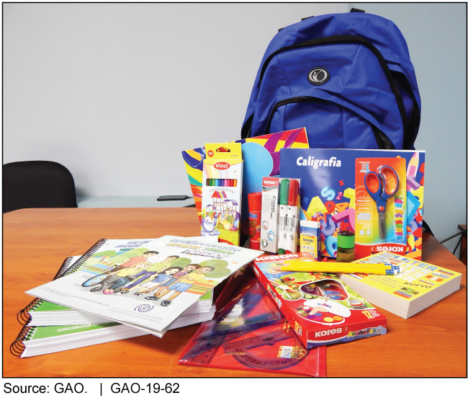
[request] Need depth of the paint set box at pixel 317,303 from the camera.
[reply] Approximately 56.5 centimetres.
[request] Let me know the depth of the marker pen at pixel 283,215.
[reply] Looks like 76.3 centimetres.
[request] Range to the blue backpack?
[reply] That's 84.2 centimetres.
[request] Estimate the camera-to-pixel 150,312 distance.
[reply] Estimated at 52.3 centimetres.
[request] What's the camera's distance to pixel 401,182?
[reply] I'd estimate 73.0 centimetres.
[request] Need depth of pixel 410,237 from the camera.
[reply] Roughly 73.3 centimetres.
